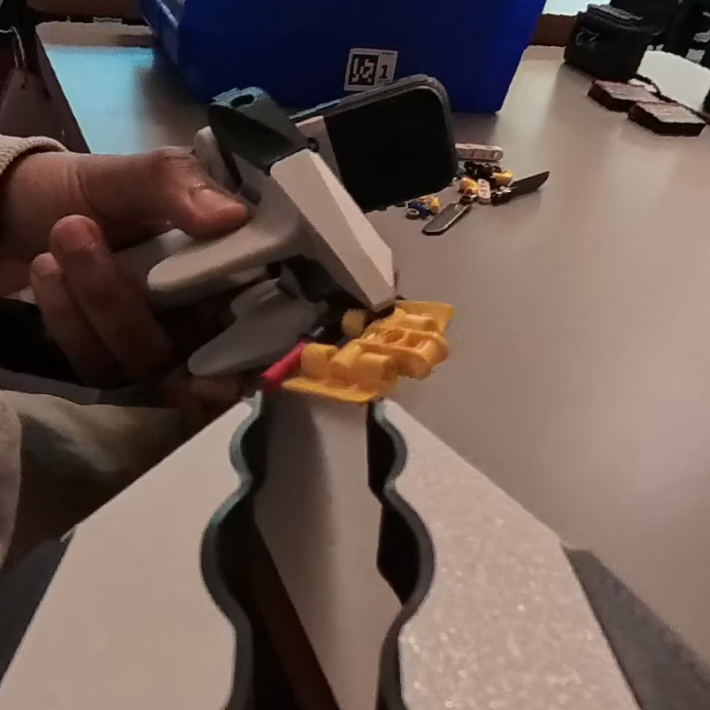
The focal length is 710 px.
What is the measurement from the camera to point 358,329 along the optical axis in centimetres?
17.1

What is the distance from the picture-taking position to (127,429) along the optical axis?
11.07 inches

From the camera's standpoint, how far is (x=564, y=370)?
1.126 feet

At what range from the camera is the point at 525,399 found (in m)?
0.32

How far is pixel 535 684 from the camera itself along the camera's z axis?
71mm

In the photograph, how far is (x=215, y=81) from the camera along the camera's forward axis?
1.833 feet

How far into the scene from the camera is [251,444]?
0.12 metres
